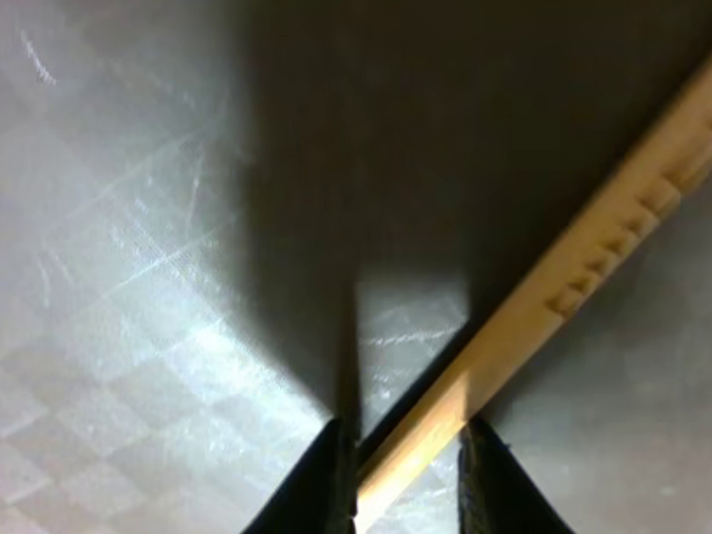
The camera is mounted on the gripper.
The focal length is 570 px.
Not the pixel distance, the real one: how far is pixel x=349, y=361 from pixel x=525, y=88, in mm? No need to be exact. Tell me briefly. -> 50 millimetres
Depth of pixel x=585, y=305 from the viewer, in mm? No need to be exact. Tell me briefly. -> I'd estimate 86 millimetres.
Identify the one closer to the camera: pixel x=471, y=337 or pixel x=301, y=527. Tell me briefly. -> Pixel x=301, y=527 is the nearer one.
